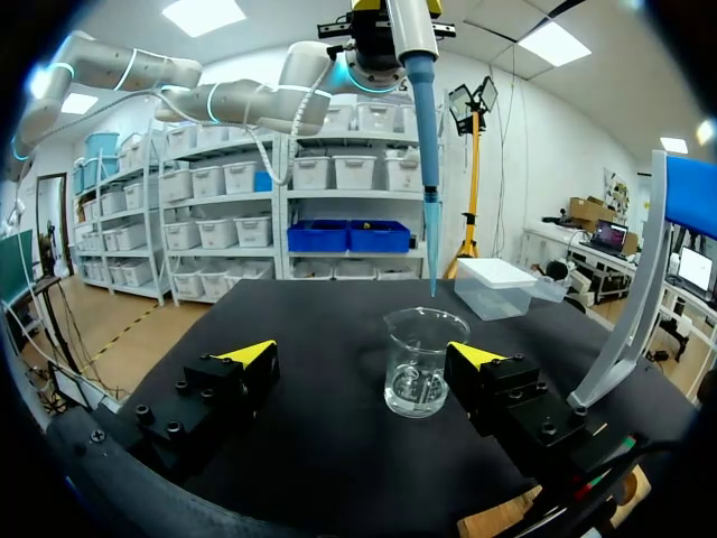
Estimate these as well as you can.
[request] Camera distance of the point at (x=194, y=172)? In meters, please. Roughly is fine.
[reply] 1.42 m
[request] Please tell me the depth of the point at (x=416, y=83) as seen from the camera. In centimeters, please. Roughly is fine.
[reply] 10 cm
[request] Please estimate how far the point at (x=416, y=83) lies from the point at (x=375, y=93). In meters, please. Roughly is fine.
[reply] 0.30 m
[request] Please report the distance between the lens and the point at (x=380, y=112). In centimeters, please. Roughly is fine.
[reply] 142 cm
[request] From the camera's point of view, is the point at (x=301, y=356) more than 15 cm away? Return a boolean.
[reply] true
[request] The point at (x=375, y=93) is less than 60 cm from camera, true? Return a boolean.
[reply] true
